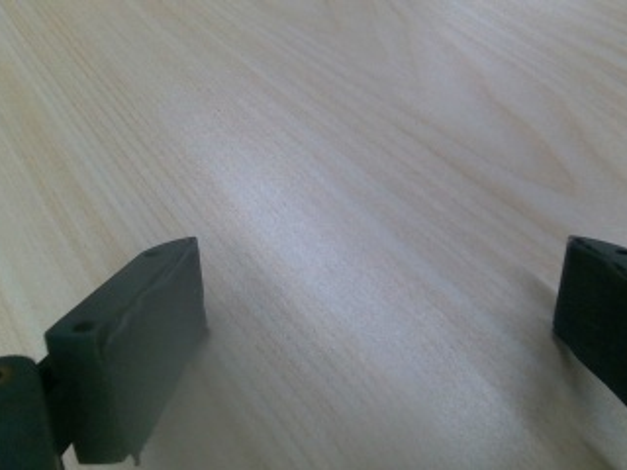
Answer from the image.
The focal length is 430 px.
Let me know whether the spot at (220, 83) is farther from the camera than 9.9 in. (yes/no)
No.
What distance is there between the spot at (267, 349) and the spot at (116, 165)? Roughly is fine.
3 in.
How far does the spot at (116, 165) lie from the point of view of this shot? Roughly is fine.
5 in.
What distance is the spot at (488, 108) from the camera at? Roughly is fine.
5 in.
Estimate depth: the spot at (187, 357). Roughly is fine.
4 in.
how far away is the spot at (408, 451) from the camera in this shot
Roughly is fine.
3 in.
